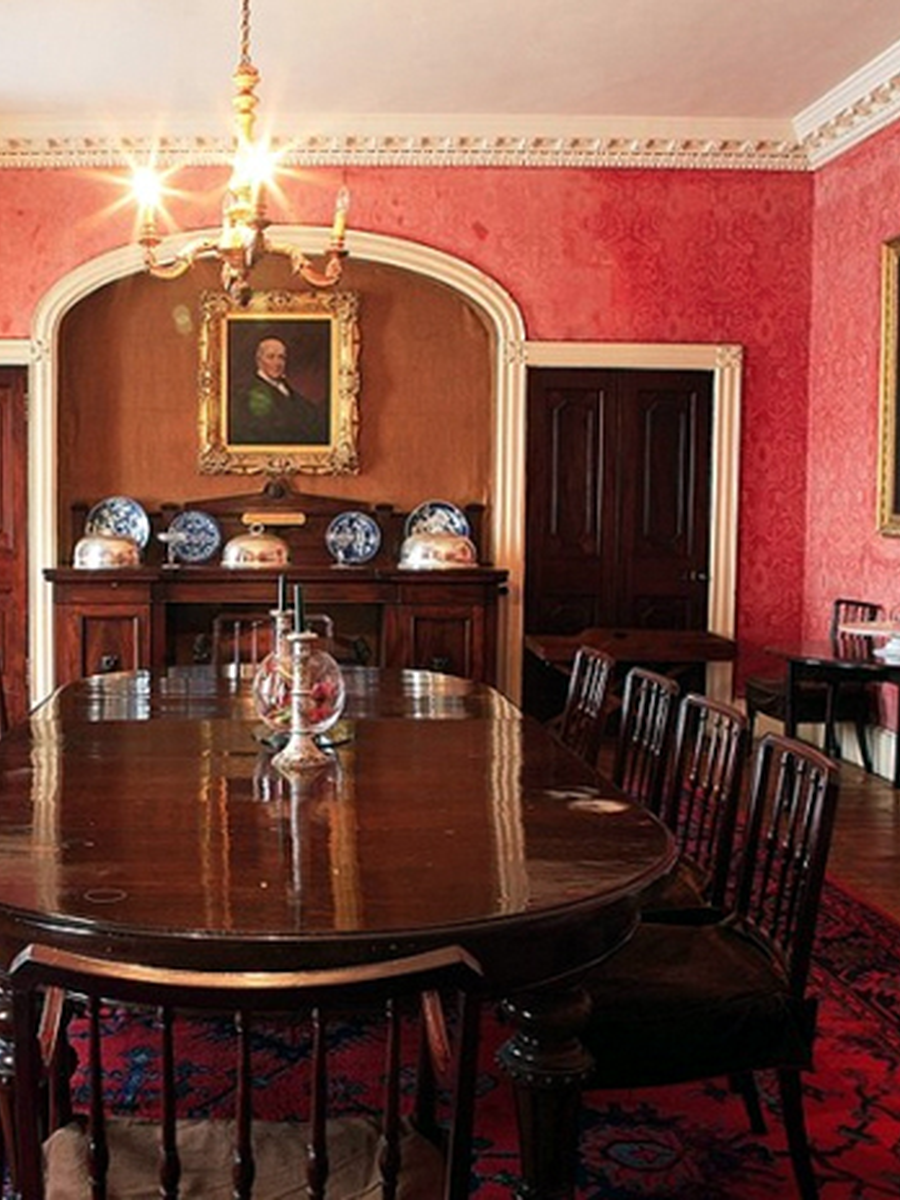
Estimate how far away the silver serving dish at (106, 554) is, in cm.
704.3
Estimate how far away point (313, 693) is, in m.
2.832
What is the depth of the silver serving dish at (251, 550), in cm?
720.7
